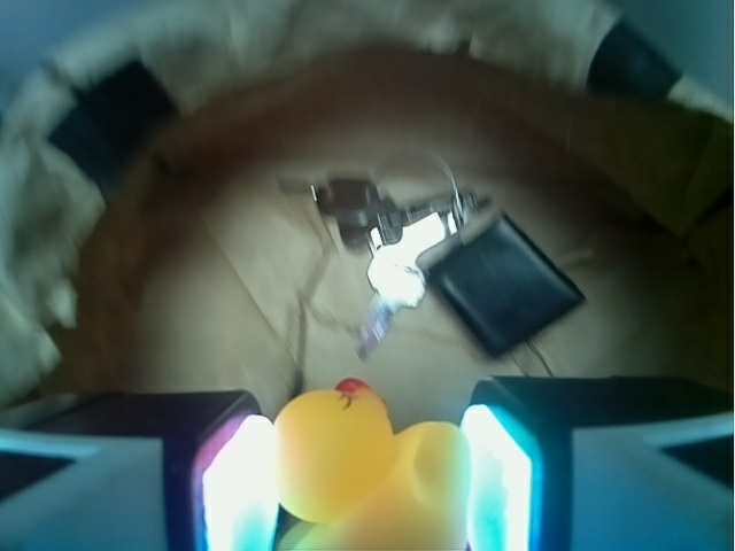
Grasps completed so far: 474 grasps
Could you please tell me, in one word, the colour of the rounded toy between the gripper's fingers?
Yellow

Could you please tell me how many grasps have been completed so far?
474 grasps

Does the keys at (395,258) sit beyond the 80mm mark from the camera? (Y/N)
Y.

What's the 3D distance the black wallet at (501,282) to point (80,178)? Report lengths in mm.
~155mm.

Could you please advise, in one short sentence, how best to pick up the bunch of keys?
Please grip the keys firmly by the ring or a solid part, and lift slowly so that nothing snags.

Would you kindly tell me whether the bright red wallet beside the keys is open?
The wallet beside the keys is actually black rather than bright red, and it appears to be closed.

